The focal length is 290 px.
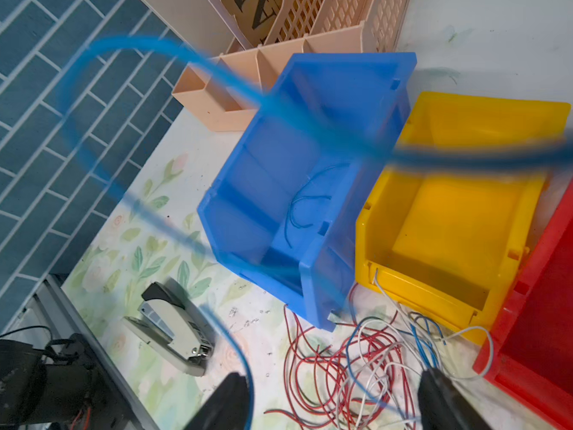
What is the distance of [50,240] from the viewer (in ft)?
2.07

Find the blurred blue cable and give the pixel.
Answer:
[139, 44]

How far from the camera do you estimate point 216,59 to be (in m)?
0.48

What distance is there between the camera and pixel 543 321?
0.20m

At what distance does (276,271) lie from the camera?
36.0 centimetres

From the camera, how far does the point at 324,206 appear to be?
1.199 feet

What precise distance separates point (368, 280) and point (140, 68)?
0.65 m

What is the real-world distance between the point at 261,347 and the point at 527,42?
467 mm

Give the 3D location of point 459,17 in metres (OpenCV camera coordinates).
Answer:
(0.251, -0.266, 0.386)

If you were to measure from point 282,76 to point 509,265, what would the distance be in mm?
284

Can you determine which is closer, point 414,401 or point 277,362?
point 414,401

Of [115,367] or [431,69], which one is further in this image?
[115,367]

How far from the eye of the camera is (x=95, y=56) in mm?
602

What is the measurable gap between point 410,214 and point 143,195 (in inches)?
19.84

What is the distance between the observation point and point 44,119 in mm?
578

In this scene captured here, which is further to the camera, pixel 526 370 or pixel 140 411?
pixel 140 411

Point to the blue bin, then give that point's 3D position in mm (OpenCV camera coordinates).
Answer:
(311, 164), at (38, -64, 397)

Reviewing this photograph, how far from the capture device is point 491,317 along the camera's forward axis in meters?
0.18

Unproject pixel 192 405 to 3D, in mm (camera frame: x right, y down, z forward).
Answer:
(-105, 204, 347)
